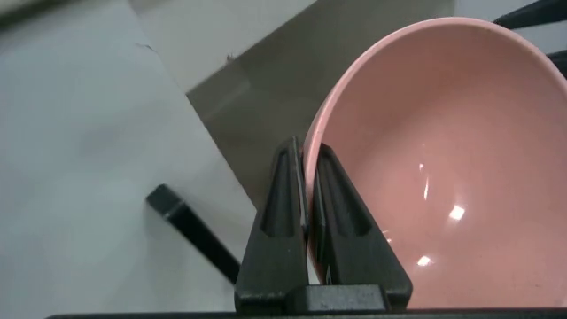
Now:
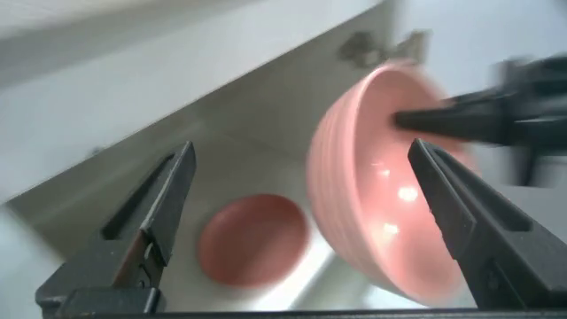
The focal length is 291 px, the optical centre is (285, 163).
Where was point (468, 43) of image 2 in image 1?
out of view
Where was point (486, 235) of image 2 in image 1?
on the gripper
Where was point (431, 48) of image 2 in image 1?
out of view
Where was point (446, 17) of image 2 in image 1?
out of view
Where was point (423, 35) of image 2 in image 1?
out of view
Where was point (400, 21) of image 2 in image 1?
out of view
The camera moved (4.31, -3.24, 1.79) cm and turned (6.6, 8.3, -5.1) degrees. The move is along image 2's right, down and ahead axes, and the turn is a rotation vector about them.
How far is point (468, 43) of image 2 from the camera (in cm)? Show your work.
In image 1: out of view, so can't triangulate
Depth ≈ 30.9 cm
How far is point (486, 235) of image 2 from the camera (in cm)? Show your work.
In image 1: it moves with the camera, so can't triangulate
Depth ≈ 7.9 cm
